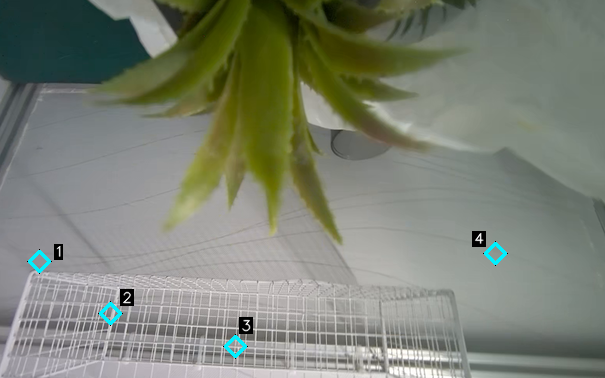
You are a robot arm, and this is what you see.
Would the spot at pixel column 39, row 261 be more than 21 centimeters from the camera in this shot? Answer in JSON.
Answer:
{"result": true}
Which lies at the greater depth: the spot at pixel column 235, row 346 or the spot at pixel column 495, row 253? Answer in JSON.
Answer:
{"result": "spot at pixel column 495, row 253"}
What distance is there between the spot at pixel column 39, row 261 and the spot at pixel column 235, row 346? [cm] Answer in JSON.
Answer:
{"result_cm": 32.6}
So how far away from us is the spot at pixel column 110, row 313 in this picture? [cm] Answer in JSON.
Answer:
{"result_cm": 32.4}
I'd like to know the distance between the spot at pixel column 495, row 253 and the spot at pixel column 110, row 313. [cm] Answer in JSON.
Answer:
{"result_cm": 59.5}
